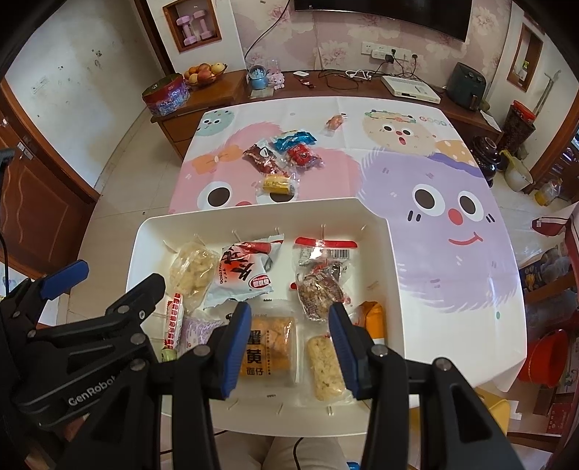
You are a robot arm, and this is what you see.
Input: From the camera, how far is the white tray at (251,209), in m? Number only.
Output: 0.251
